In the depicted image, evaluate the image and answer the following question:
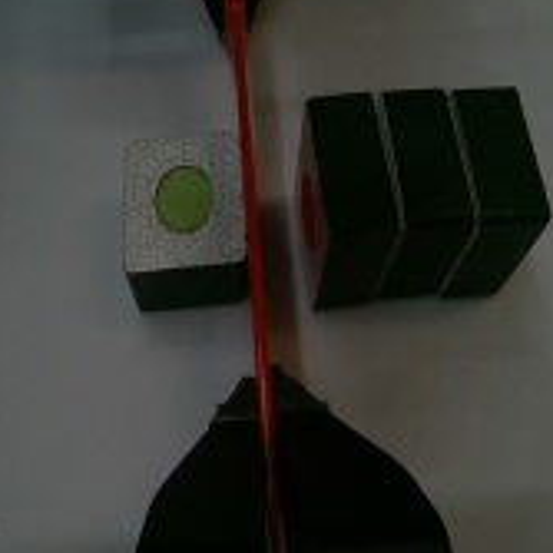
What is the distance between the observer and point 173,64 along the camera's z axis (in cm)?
18.3

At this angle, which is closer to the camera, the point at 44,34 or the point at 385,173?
the point at 385,173

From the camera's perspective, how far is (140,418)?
0.141 m

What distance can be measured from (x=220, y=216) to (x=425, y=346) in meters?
0.067

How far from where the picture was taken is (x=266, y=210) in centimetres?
16.7

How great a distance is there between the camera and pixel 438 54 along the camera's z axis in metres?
0.194

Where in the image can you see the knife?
(253,193)

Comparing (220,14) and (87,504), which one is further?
(220,14)

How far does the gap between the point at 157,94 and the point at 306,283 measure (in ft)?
0.238

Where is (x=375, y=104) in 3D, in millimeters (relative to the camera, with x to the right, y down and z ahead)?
(26, -34, 140)

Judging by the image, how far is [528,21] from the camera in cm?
20.2

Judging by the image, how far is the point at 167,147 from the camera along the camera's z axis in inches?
5.86

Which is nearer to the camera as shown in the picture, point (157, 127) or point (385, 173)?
point (385, 173)

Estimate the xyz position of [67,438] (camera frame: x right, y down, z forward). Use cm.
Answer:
(-5.8, 3.4, 13.7)

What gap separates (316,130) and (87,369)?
8.1cm

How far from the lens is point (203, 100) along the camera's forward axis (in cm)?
17.9

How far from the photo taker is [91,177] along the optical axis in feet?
0.544
